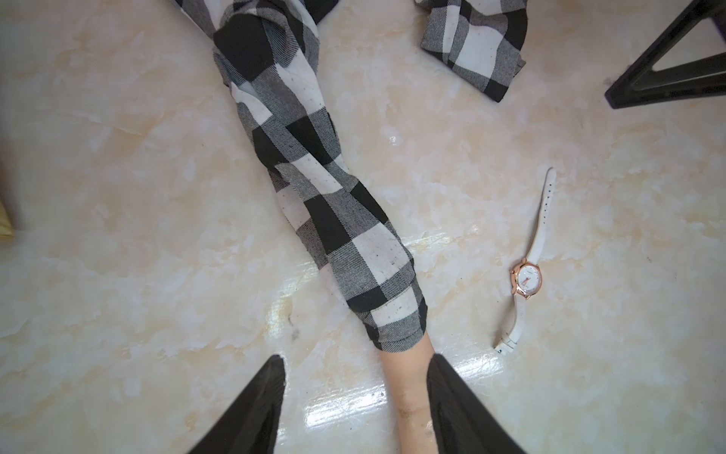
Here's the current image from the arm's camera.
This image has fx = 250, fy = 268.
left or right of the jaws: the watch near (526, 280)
right

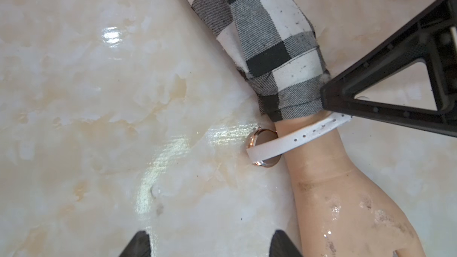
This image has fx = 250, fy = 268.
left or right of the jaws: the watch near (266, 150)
right

